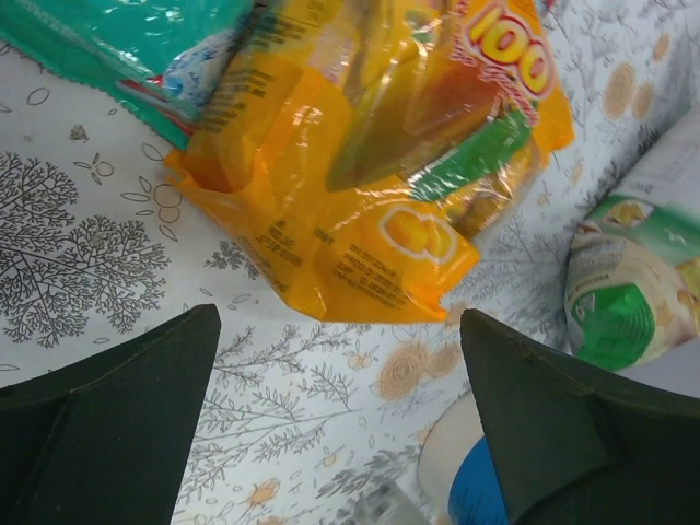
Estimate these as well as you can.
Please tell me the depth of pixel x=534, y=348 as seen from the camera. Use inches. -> 4.1 inches
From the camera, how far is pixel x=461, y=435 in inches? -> 13.0 inches
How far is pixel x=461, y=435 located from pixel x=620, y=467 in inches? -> 11.3 inches
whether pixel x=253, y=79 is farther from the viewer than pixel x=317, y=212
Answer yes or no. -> no
